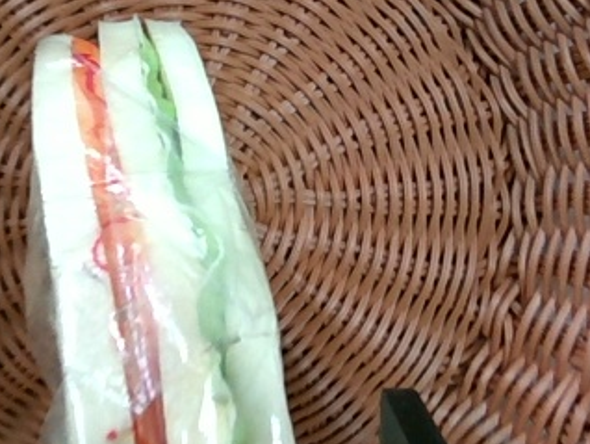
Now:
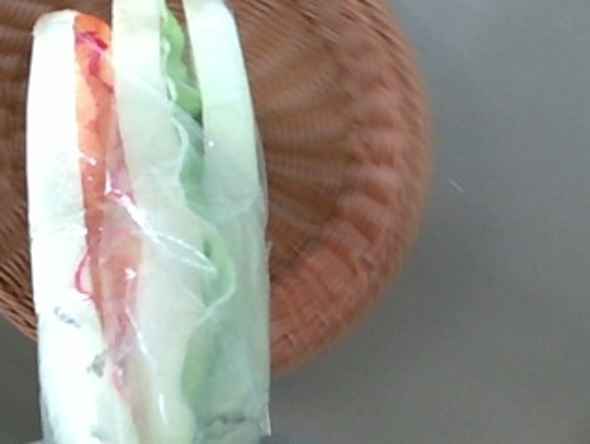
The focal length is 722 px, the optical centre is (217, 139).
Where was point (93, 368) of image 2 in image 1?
moved
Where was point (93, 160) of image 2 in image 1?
moved
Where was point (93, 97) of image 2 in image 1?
moved
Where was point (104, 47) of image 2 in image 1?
moved
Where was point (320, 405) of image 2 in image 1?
out of view
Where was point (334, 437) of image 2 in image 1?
out of view
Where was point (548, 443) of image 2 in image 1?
out of view
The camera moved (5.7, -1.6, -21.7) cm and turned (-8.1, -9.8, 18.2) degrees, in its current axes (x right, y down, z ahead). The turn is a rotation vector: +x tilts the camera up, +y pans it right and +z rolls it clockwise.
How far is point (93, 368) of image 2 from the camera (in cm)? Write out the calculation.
In image 1: it moved, so can't triangulate
Depth by eye ≈ 11.7 cm
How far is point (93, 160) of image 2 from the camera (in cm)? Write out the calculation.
In image 1: it moved, so can't triangulate
Depth by eye ≈ 14.5 cm
